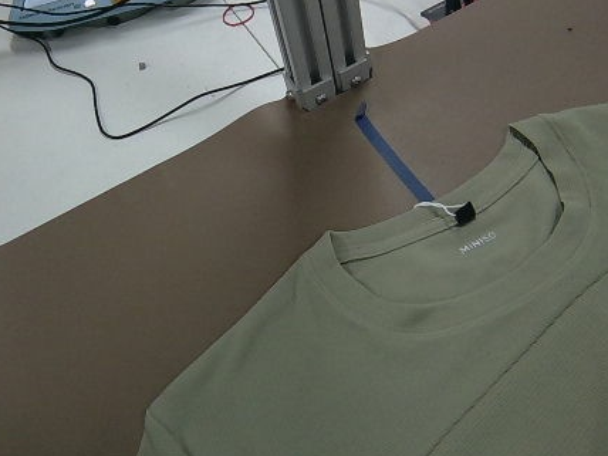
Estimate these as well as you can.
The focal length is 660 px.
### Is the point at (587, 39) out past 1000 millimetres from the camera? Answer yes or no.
No

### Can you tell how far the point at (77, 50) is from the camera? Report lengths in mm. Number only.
830

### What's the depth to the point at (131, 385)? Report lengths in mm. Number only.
433

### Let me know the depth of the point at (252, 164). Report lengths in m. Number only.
0.521

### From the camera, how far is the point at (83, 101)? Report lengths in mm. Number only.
770

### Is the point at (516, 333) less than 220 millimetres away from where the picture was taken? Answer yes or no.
No

